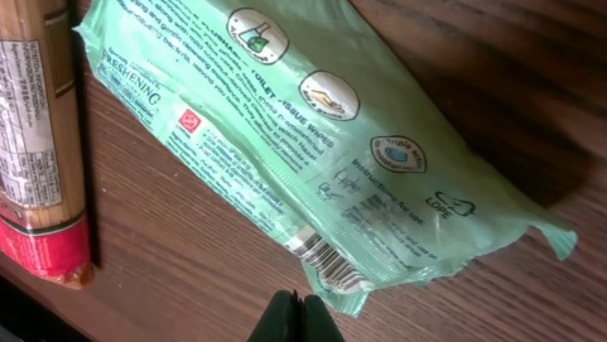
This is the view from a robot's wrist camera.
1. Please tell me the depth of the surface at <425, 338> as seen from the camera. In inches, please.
Maybe 5.8 in.
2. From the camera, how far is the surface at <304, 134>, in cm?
Roughly 9.9 cm from the viewpoint.
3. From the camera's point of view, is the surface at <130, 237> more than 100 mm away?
Yes
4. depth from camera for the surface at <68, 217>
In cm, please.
I'd estimate 19.1 cm.
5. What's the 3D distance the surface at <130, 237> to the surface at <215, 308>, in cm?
That's roughly 5.6 cm.
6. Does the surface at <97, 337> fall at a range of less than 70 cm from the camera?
Yes
